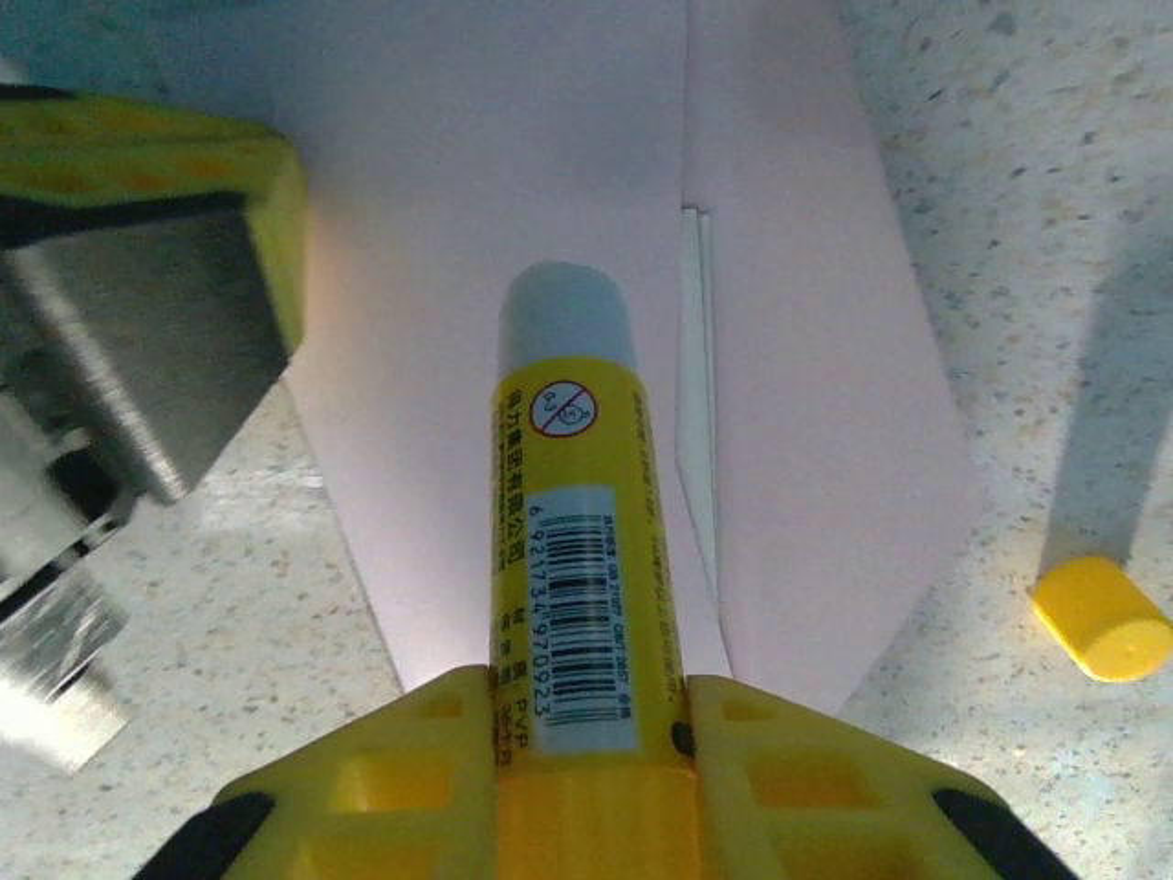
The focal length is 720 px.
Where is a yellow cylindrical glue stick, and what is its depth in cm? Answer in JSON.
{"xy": [592, 737], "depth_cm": 7.7}
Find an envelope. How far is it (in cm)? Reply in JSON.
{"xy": [479, 142], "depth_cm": 14.9}
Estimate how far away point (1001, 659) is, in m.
0.227
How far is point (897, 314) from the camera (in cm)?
16.9
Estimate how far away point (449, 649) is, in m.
0.218
